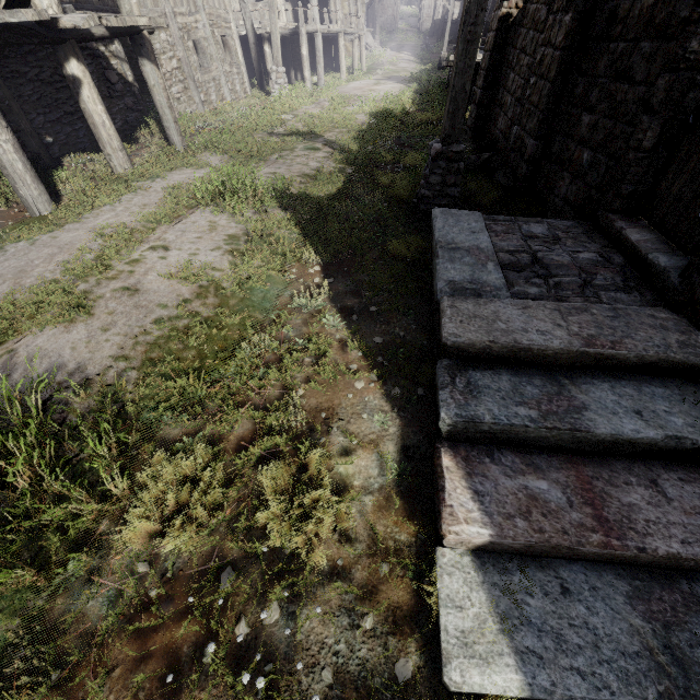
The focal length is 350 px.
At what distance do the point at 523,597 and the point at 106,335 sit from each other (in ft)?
14.6

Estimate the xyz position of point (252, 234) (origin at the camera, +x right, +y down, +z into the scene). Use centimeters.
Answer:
(-146, -172, 522)

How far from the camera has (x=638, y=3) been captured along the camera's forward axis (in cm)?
450

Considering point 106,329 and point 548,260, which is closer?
point 106,329

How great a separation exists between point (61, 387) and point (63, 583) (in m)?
1.69

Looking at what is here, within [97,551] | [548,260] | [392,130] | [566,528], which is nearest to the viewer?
[566,528]

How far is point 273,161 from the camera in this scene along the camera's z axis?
8633 mm

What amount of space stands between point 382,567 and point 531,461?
4.55ft

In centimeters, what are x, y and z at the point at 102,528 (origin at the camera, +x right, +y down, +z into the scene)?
(-183, 132, 258)

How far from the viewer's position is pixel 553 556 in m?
2.42

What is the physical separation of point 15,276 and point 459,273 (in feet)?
18.7

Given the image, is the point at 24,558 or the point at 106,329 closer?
the point at 24,558

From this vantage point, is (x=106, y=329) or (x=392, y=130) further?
(x=392, y=130)

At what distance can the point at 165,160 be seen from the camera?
321 inches

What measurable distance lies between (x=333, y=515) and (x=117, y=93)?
13.2 m

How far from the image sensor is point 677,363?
3072mm

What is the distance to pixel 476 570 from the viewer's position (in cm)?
236

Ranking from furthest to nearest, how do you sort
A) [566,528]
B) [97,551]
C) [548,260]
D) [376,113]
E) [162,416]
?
[376,113], [548,260], [162,416], [97,551], [566,528]

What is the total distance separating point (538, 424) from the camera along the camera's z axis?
8.79ft

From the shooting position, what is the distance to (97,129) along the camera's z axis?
24.2 ft

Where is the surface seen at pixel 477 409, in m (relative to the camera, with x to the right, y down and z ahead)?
(1.00, 0.47, 2.75)

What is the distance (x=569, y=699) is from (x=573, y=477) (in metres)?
1.29

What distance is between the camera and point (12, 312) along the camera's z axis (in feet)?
13.4
